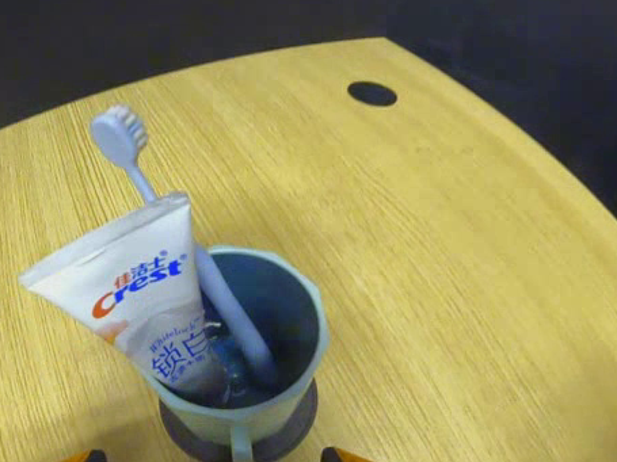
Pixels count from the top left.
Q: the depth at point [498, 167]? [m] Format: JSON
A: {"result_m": 0.403}
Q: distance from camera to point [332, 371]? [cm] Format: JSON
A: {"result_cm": 24.7}
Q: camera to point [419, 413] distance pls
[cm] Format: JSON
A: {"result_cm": 23.4}
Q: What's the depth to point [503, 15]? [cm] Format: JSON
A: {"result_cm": 45.4}
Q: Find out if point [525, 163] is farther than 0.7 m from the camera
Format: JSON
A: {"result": false}
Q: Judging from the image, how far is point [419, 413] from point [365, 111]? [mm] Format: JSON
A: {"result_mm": 318}
